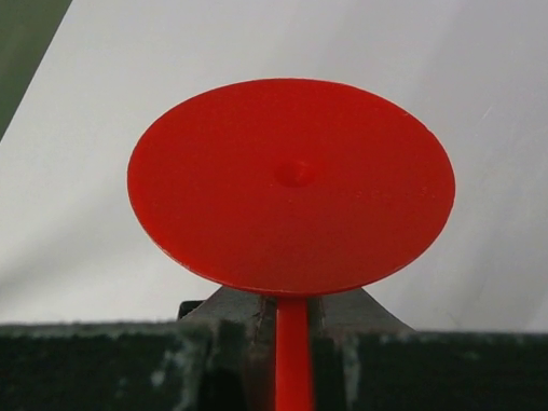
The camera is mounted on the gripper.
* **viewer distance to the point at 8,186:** 69.6 cm.
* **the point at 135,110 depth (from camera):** 67.6 cm.
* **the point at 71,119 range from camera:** 68.2 cm.
